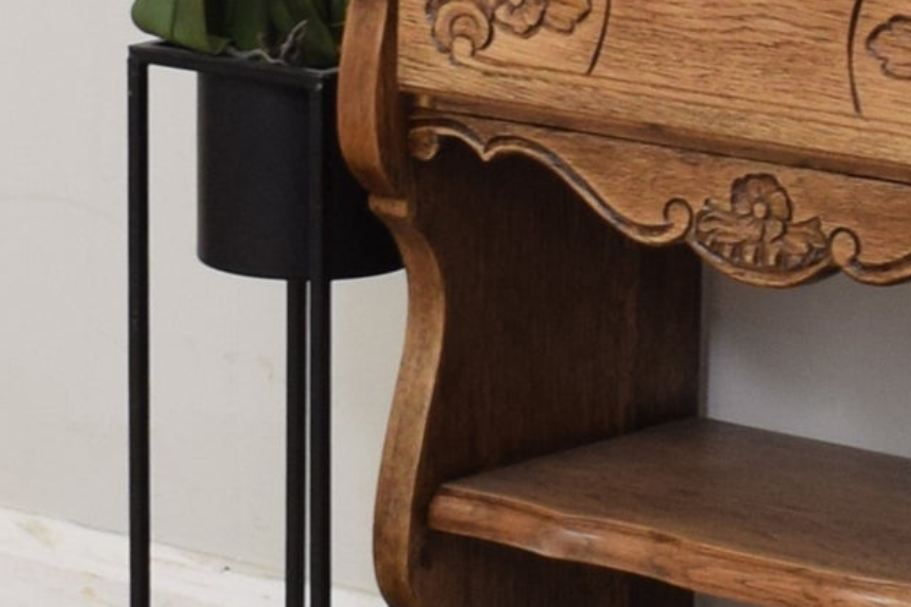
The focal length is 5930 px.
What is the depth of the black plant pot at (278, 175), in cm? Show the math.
Opposite edges: (293, 68), (293, 284)
Real size ≈ 16.3 cm
Apparent size = 284 − 68 = 216 px
Depth = focal length × real size / apparent size = 5930 × 16.3 / 216 = 447.5 cm
